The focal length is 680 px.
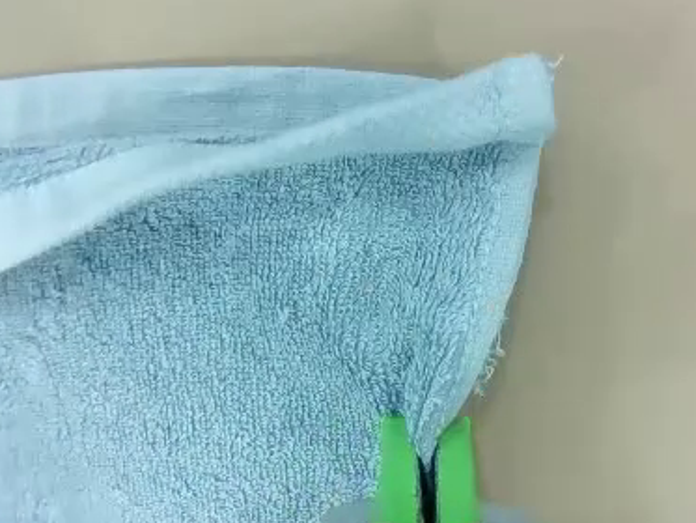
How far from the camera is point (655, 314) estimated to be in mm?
168

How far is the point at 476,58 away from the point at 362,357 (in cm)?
7.7

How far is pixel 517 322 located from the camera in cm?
17.0

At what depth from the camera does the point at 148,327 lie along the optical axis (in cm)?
15.9

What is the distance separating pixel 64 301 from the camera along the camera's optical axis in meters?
0.160

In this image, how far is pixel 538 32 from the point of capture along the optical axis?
0.157 metres

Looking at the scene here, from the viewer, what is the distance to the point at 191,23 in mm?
160

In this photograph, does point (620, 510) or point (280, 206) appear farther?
point (620, 510)

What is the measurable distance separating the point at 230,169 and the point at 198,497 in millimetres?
84

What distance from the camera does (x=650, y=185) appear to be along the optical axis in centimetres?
16.2

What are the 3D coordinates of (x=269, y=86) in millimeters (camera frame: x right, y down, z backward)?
(-18, -39, -146)

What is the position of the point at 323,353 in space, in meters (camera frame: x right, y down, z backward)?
(-0.006, 0.021, -0.154)

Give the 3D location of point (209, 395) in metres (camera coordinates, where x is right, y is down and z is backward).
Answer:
(-0.034, 0.032, -0.160)

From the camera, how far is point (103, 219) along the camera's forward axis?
0.502 ft

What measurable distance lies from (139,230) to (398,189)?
0.201 feet

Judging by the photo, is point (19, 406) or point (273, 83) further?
point (19, 406)

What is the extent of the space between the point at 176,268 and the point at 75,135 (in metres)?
0.041

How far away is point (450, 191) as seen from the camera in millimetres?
144

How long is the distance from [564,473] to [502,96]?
0.354 ft

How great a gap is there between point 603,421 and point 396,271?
0.078 meters
